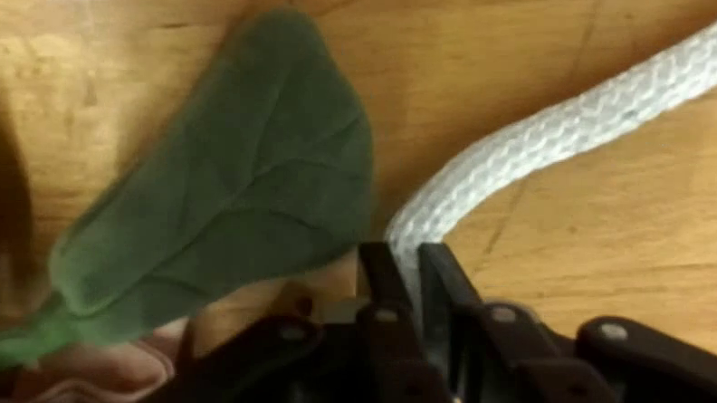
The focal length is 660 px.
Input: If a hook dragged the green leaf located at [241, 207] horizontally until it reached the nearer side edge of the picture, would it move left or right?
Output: left
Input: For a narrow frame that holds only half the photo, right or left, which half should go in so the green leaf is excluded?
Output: right
